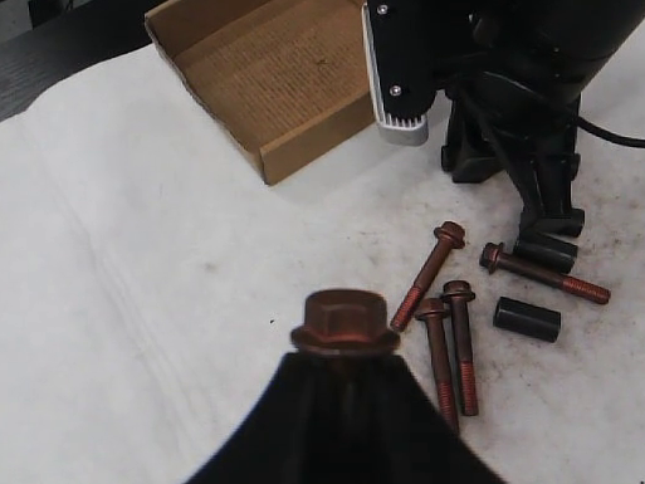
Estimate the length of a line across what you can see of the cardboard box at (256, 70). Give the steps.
Physical size ≈ 14.8 cm
Edges: (201, 105), (358, 6)
Size in the image = √((358 - 201)² + (105 - 6)²) = 186 px
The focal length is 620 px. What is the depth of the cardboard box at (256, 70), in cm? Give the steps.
Distance = focal length · physical size / size in the image = 620 · 14.8 / 186 = 49.3 cm
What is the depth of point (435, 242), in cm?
38.7
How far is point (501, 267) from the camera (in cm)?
36.7
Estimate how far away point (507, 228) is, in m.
0.389
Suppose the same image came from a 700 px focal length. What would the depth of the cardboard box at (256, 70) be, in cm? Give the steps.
Distance = focal length · physical size / size in the image = 700 · 14.8 / 186 = 55.7 cm
